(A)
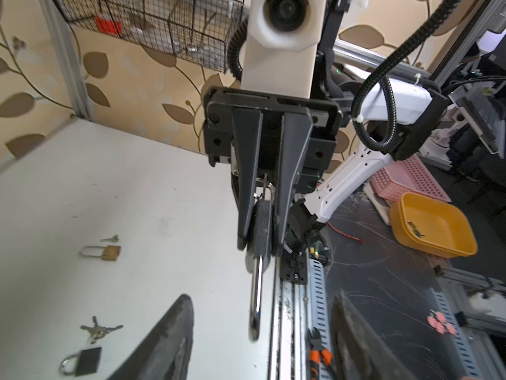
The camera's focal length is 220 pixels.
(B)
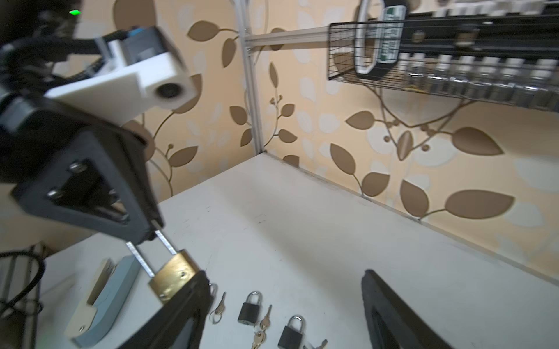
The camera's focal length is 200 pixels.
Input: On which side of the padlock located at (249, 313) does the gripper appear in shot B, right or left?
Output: right
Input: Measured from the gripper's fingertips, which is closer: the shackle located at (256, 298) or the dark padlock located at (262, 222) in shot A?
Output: the shackle
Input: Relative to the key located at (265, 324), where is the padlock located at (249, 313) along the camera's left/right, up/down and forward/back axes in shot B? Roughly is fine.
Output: 3 cm left / 1 cm up / 1 cm forward
